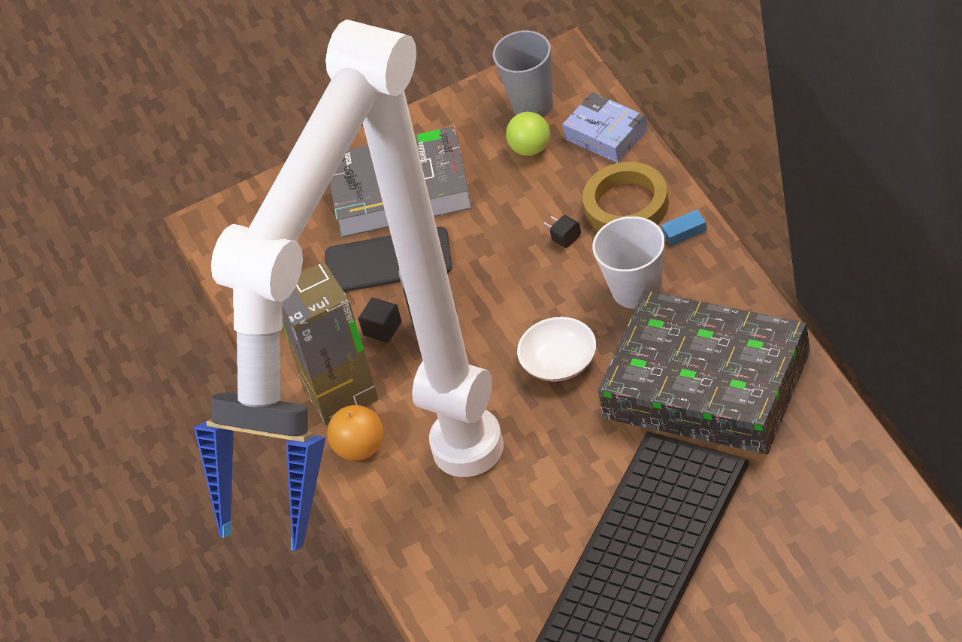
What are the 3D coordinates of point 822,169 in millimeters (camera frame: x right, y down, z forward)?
(482, -214, 4349)

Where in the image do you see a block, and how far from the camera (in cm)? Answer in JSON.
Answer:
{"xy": [684, 228], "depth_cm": 385.0}

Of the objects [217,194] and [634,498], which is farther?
[217,194]

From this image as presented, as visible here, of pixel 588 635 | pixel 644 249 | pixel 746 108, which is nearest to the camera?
pixel 588 635

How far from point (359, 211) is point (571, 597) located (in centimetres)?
66.4

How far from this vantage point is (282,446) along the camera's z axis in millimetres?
4737

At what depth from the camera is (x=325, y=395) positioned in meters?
3.722

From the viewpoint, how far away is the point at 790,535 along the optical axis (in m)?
3.548

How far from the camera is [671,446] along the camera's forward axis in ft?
11.927

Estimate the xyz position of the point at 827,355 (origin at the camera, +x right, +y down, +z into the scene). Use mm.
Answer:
(416, 41, 3707)

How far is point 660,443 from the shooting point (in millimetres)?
3641

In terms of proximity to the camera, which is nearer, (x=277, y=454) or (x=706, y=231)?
(x=706, y=231)

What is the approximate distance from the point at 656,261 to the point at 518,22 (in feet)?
5.174

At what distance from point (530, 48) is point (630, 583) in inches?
32.47

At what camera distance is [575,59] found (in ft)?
13.419

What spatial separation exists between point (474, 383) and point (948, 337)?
0.869 meters

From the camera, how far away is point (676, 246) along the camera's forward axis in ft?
12.646

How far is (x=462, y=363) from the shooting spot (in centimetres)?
355.6
